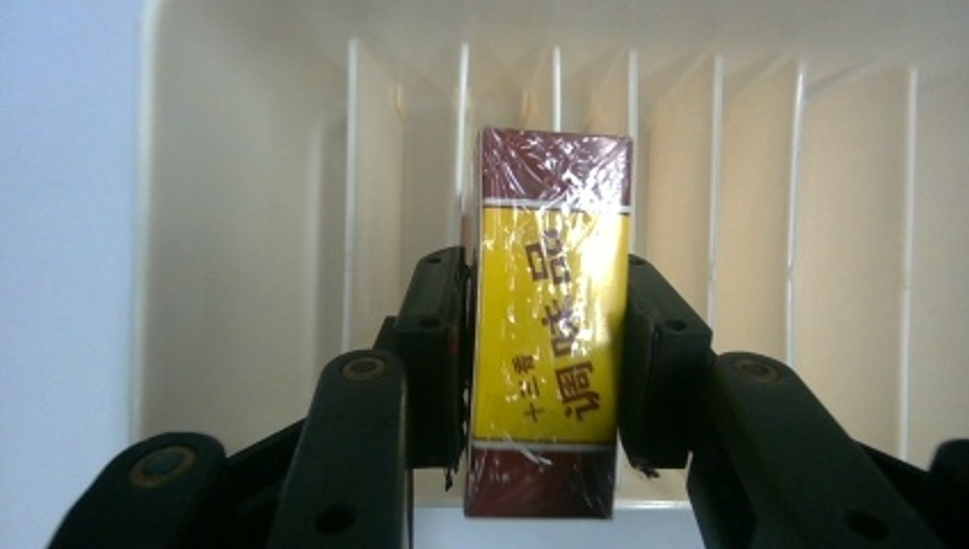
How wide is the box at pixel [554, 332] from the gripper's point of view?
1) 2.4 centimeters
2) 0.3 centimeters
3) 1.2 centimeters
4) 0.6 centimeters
1) 2.4 centimeters
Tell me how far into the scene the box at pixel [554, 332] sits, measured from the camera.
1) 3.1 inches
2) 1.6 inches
1) 3.1 inches
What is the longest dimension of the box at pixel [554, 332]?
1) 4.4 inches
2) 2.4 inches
2) 2.4 inches
